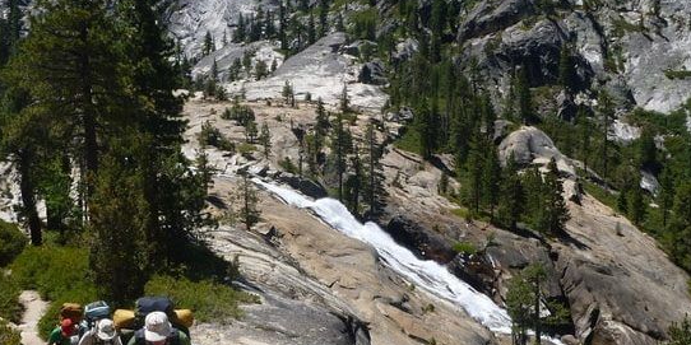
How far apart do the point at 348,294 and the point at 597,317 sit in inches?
1403

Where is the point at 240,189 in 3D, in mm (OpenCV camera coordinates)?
(-8689, 1393, 52167)

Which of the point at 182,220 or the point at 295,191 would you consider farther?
the point at 295,191

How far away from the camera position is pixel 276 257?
36.3 m

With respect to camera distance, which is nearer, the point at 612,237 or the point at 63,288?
the point at 63,288

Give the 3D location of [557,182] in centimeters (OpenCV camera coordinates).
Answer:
(2577, 128, 7721)

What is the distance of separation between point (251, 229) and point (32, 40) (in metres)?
22.8

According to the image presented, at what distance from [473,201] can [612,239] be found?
17716mm

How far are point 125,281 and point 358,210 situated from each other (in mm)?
56842

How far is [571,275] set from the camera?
226ft

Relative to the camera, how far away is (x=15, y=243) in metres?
24.3

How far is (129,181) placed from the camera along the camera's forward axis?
19.0 meters

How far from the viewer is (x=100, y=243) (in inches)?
700

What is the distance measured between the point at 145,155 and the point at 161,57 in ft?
29.7

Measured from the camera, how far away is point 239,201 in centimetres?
5075

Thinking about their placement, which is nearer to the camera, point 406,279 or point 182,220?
point 182,220

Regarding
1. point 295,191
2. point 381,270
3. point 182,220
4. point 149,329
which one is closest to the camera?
point 149,329

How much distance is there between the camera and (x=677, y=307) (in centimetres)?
6883

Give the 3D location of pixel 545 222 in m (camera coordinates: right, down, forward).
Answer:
(23.24, 5.83, 73.86)

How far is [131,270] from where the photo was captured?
18.2m

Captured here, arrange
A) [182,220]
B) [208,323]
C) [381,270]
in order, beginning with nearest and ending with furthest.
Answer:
[208,323] < [182,220] < [381,270]

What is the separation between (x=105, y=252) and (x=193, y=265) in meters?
6.18

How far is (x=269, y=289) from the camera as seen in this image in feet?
90.7
